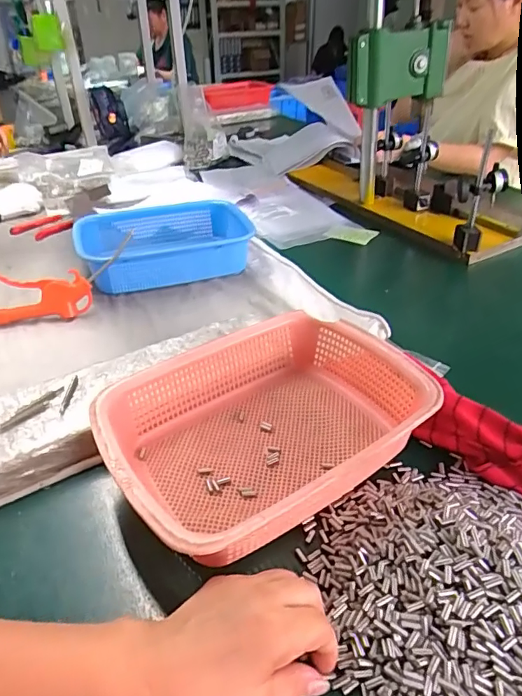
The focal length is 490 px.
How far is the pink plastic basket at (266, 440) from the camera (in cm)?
47.9
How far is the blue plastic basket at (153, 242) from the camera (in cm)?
85.9
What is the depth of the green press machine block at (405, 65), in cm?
92.4
